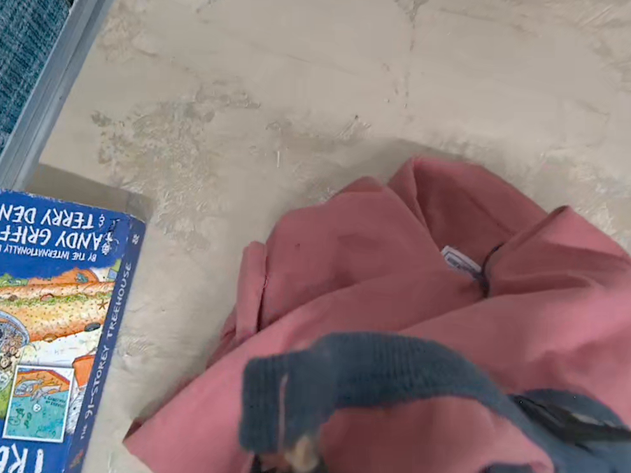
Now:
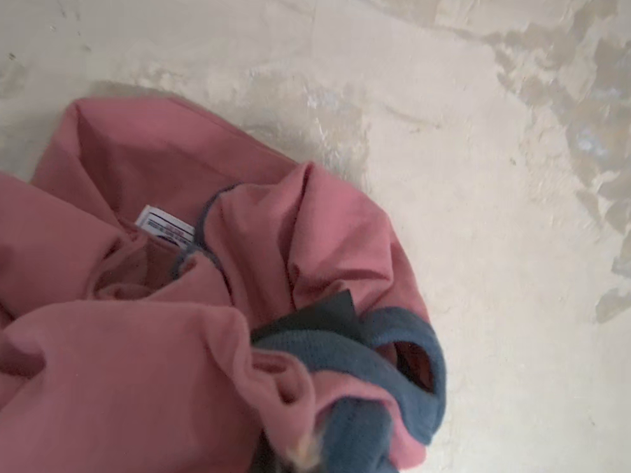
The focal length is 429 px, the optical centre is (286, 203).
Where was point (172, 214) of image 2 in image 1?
[466, 255]
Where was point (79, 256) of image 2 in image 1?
[445, 269]
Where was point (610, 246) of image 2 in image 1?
out of view
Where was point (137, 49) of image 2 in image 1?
[449, 124]
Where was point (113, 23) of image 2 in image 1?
[433, 103]
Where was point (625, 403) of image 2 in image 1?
out of view
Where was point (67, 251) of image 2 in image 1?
[436, 263]
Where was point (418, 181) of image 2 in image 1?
out of view
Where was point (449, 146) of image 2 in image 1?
out of view
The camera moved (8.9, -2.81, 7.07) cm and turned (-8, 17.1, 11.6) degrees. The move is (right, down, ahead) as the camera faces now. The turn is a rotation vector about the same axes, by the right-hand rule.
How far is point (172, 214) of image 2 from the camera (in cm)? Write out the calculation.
Match in image 1: (466, 255)
Lens distortion: small
Corrected for the turn = (466, 255) rotated by (8, -17.1, -11.6) degrees = (329, 171)
Parallax in x = 329 - 172 = 157 px
Pixels from centre = 329 - 286 = 43 px
Depth = (focal length · move right - pixels from centre · move ahead) / parallax = (429 · 8.9 - 43 · 7.07) / 157 = (3818.1 - 304.01) / 157 = 3514.09 / 157 = 22.4 cm
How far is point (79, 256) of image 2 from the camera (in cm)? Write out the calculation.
Match in image 1: (445, 269)
Lens distortion: small
Corrected for the turn = (445, 269) rotated by (8, -17.1, -11.6) degrees = (314, 188)
Parallax in x = 314 - 79 = 235 px
Pixels from centre = 314 - 286 = 28 px
Depth = (focal length · move right - pixels from centre · move ahead) / parallax = (429 · 8.9 - 28 · 7.07) / 235 = (3818.1 - 197.96) / 235 = 3620.14 / 235 = 15.4 cm
